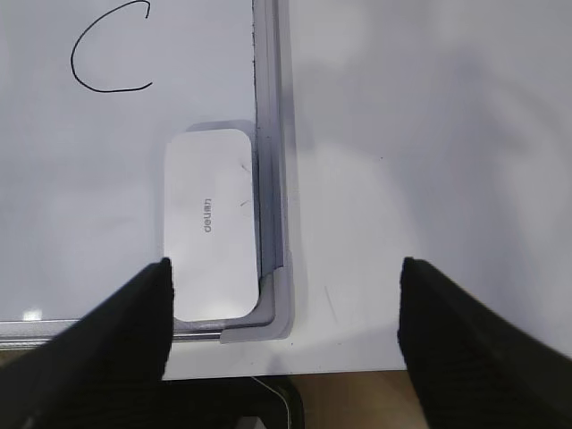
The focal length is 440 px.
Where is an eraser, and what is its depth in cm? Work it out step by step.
Location: (212, 223)
Edges: (203, 130), (212, 319)
Apparent size = √((212 − 203)² + (319 − 130)²) = 189 px
Physical size ≈ 13.3 cm
Depth = focal length × physical size / apparent size = 440 × 13.3 / 189 = 31.0 cm
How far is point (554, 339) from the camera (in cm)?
30.3
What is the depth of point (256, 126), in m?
0.344
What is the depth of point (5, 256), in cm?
33.2
